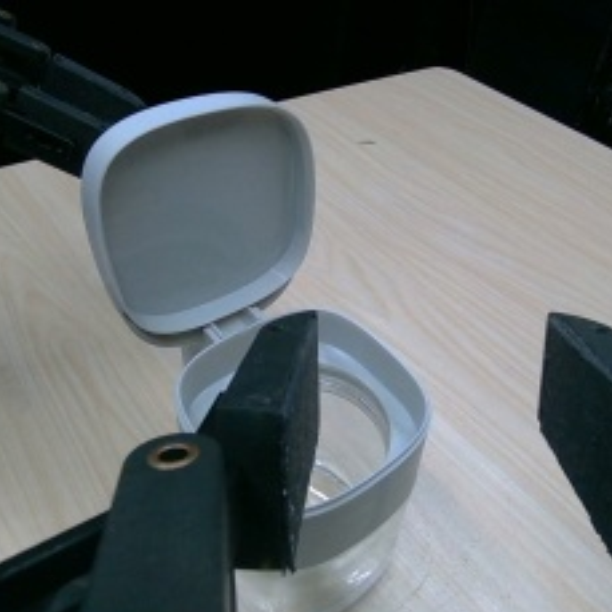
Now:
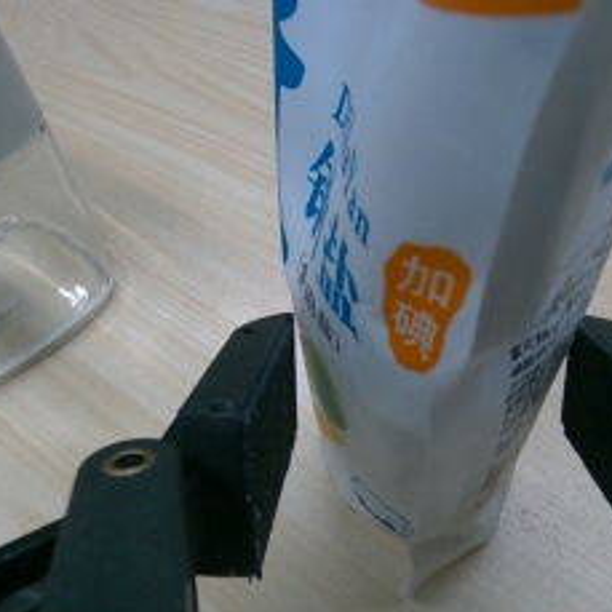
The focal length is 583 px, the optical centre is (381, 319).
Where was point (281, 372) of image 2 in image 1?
on the gripper
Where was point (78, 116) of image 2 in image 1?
hidden
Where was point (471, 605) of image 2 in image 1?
out of view
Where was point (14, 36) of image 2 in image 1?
hidden
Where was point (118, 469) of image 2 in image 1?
on the gripper
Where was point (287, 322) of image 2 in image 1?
on the gripper
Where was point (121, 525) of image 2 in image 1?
on the gripper
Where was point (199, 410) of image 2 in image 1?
on the gripper
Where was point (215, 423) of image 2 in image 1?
on the gripper
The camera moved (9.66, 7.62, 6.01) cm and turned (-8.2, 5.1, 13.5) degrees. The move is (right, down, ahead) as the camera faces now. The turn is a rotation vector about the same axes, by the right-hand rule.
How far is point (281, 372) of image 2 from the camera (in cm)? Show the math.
Same point in image 1: it moves with the camera, so can't triangulate
Estimated depth ≈ 8.8 cm
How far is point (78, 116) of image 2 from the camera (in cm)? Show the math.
Same point in image 1: hidden, so can't triangulate
Estimated depth ≈ 28.0 cm
